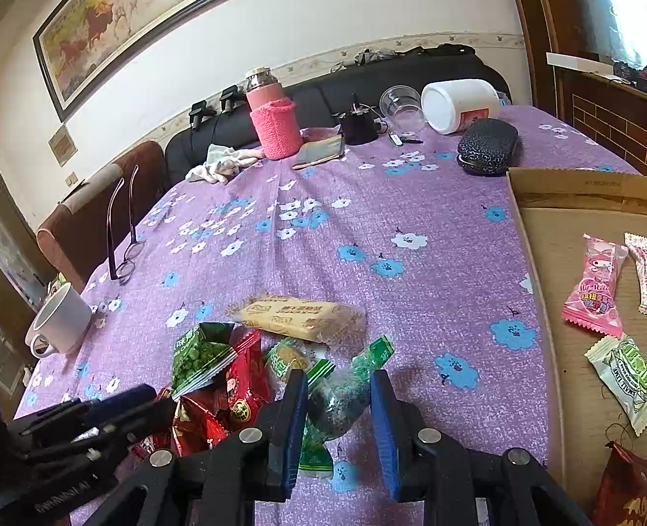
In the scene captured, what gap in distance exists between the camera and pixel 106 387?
0.708 feet

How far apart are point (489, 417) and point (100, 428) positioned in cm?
20.1

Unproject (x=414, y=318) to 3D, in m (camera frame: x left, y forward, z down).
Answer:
(-0.056, 0.174, 0.033)

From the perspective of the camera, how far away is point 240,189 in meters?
0.48

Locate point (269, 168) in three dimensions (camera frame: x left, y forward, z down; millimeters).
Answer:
(97, 521, -173)

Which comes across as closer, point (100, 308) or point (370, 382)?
point (370, 382)

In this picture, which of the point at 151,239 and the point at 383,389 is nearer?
the point at 383,389

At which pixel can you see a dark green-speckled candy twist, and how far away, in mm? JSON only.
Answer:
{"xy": [340, 400], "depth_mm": 104}

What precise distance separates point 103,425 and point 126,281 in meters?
0.31

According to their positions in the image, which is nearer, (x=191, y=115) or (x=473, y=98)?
(x=473, y=98)

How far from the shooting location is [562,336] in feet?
0.41

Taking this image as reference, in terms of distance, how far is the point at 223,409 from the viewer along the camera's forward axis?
0.14m

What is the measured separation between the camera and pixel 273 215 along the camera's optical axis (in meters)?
0.34

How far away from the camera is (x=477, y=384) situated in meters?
0.13

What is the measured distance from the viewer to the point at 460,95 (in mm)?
357

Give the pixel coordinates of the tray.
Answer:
[583, 188]

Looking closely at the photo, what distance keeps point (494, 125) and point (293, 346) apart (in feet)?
1.18

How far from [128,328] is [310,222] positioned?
232 millimetres

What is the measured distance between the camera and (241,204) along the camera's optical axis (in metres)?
0.43
